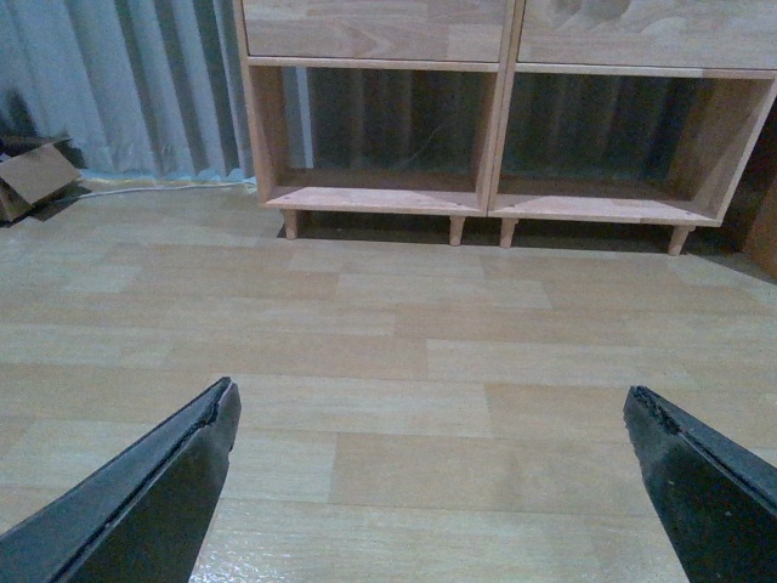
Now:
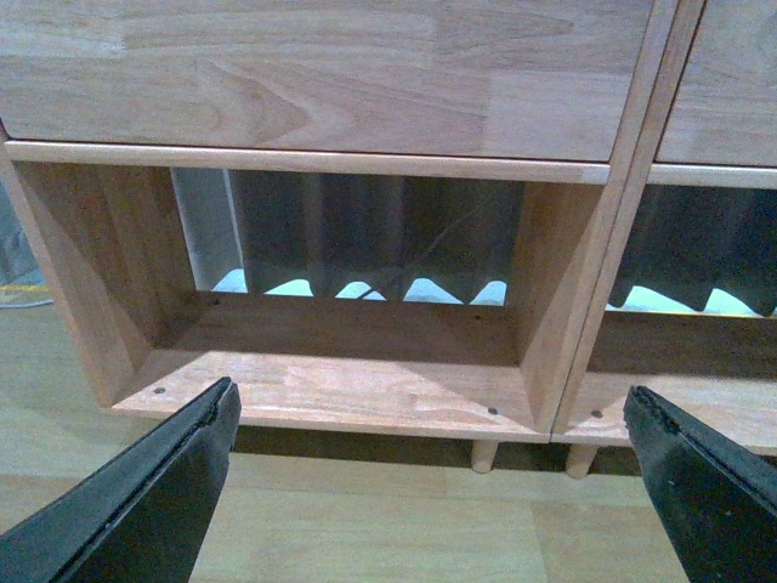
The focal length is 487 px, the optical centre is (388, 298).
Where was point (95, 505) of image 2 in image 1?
on the gripper
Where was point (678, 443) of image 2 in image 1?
on the gripper
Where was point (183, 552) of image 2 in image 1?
on the gripper
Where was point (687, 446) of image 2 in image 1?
on the gripper
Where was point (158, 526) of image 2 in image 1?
on the gripper
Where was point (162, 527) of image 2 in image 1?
on the gripper
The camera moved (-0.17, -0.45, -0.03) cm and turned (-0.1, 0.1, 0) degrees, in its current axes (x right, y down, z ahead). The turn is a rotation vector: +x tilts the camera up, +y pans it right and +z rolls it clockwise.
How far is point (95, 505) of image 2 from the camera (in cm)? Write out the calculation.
Match in image 1: it moves with the camera, so can't triangulate
Depth: about 6.5 cm
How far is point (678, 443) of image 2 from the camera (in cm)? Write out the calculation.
Match in image 1: it moves with the camera, so can't triangulate
Depth: about 8.4 cm
